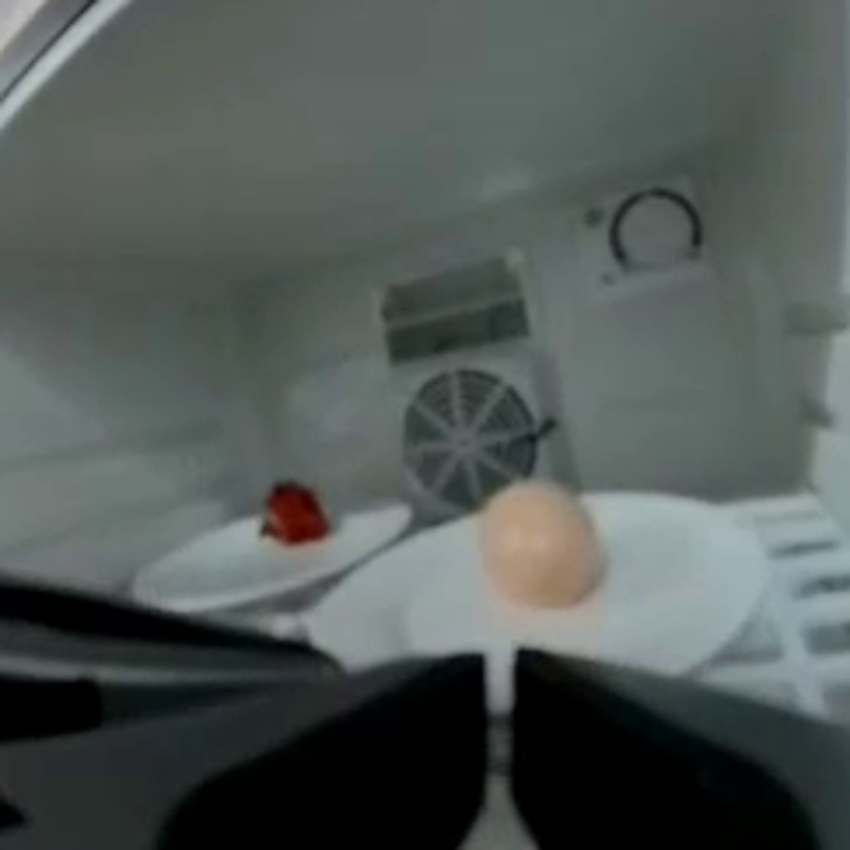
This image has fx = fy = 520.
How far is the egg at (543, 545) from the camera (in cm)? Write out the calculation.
Physical size ≈ 4.1 cm
Endpoints: (480, 545), (603, 545)
Size in pixels = 603 − 480 = 123 px
Distance = focal length × physical size ÷ size in pixels = 520 × 4.1 ÷ 123 = 17.3 cm
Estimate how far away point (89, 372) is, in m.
0.25
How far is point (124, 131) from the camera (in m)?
0.14
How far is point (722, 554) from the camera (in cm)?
16.6
